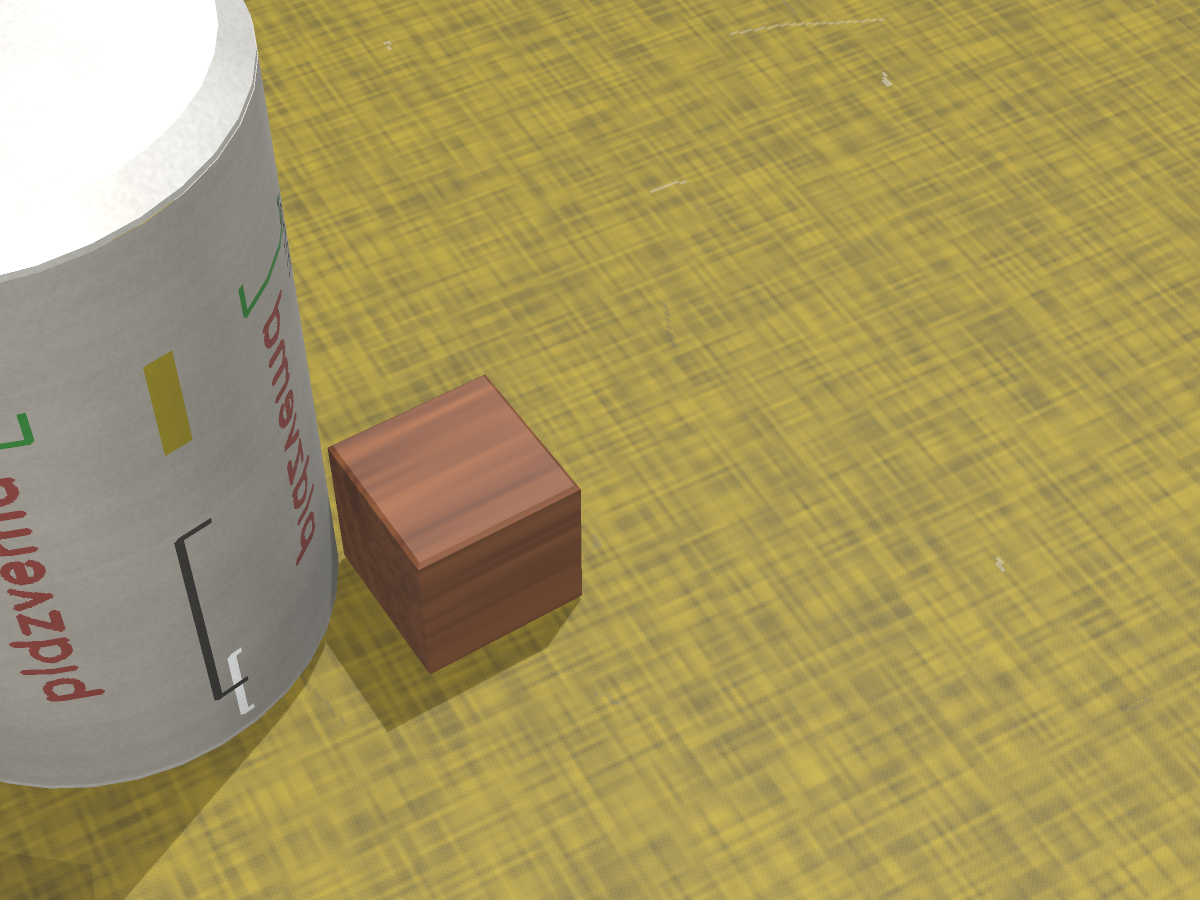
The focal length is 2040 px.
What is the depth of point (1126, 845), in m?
0.296
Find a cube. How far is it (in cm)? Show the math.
Position in the image: (458, 521)
Edges: (405, 412), (517, 628)
Span in pixels = sqrt((517 - 405)^2 + (628 - 412)^2) = 243 px
Actual span: about 3.8 cm
Depth = focal length * actual span / span in pixels = 2040 * 3.8 / 243 = 31.9 cm
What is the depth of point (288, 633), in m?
0.301
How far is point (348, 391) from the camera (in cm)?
35.4
